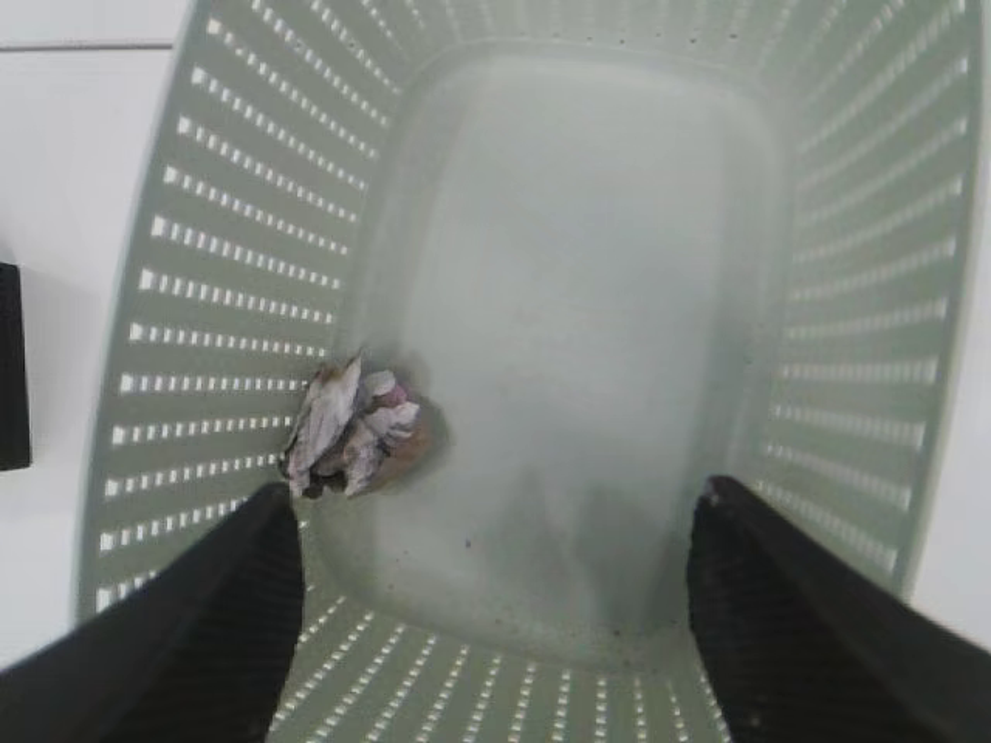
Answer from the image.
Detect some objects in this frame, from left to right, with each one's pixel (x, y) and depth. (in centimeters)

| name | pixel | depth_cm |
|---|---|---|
| black rectangular object | [14, 415] | 25.7 |
| green plastic basket | [621, 256] | 23.0 |

